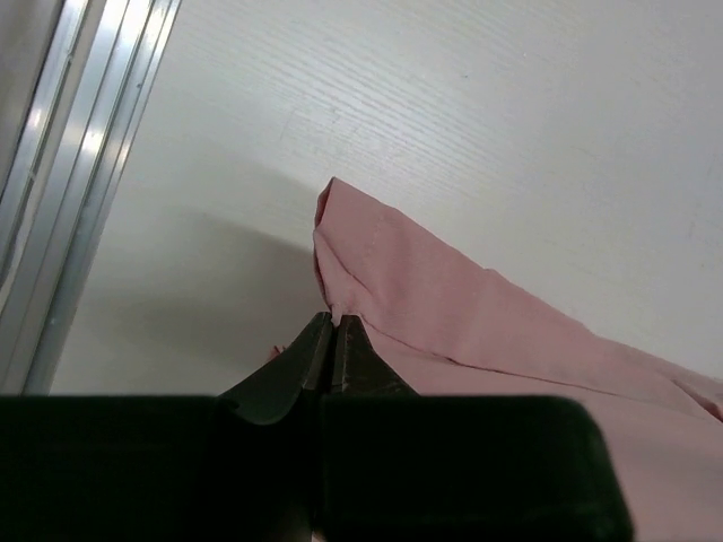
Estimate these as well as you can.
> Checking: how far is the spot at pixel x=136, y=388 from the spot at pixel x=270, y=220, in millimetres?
around 125 millimetres
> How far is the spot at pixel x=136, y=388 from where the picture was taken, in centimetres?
around 25.6 centimetres
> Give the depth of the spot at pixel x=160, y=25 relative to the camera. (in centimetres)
around 22.7 centimetres
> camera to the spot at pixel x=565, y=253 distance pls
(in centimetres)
around 30.6 centimetres
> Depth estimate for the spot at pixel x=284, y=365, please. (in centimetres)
around 9.8 centimetres
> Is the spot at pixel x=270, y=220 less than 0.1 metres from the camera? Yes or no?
no
